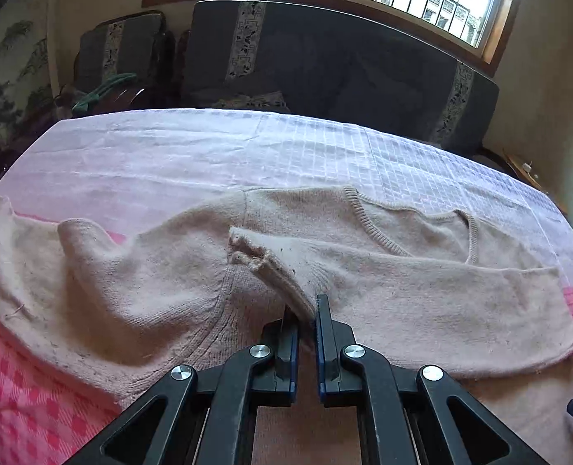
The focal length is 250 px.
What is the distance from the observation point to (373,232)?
21.8 centimetres

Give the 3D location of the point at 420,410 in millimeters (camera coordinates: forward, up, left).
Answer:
(55, -54, -39)

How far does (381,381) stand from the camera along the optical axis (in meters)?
0.06

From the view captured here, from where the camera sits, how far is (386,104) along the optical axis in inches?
37.67

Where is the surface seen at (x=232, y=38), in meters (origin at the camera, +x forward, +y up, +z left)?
(0.841, 0.835, 0.252)

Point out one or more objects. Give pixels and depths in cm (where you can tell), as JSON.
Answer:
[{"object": "pink checked cloth", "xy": [28, 405]}, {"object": "dark sofa", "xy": [345, 67], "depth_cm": 88.8}]

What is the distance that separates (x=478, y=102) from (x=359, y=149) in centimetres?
114.6

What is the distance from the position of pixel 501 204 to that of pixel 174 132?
1.735 ft

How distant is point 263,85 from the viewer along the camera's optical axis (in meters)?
0.97

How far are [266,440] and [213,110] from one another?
0.41 m

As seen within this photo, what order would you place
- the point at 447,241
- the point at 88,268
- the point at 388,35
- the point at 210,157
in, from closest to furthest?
the point at 88,268
the point at 447,241
the point at 210,157
the point at 388,35

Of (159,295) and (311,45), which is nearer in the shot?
(159,295)

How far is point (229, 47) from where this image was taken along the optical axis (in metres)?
0.87

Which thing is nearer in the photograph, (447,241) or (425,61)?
(447,241)

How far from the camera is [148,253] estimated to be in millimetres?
169

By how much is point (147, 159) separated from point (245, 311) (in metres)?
0.22

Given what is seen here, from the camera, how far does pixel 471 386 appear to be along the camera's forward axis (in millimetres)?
131

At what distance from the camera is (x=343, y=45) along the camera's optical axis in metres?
0.83
